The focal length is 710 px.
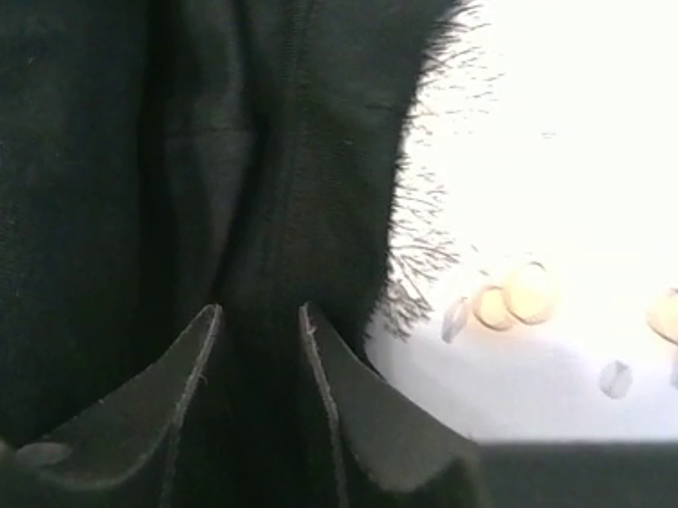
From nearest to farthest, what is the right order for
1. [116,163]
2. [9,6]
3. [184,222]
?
[9,6] < [116,163] < [184,222]

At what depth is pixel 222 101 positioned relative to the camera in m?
0.156

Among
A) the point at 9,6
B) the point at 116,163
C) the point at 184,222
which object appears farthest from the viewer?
the point at 184,222

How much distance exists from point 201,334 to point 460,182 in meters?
0.059

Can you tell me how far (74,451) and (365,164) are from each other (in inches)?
3.58

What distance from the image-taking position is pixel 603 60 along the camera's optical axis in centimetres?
12.7

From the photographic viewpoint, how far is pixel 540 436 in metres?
0.134

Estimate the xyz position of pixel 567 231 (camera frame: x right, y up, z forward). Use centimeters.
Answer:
(4.0, 0.4, 13.1)

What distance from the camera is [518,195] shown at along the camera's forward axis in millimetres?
136

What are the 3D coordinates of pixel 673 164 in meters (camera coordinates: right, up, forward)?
(0.054, 0.015, 0.121)

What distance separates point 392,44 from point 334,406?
83mm

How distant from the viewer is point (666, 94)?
0.398 ft

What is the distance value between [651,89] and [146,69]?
0.105 m

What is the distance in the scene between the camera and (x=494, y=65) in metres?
0.138

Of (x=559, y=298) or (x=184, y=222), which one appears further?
(x=184, y=222)

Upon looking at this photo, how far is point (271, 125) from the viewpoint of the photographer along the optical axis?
155mm

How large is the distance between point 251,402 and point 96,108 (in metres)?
0.072

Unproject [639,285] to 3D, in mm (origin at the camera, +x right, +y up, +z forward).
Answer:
(50, -5, 124)

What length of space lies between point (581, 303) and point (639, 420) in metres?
0.021

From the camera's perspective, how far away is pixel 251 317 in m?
0.155

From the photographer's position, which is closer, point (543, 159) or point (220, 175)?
point (543, 159)

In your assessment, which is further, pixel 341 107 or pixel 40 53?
pixel 341 107

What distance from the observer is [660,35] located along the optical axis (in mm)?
122
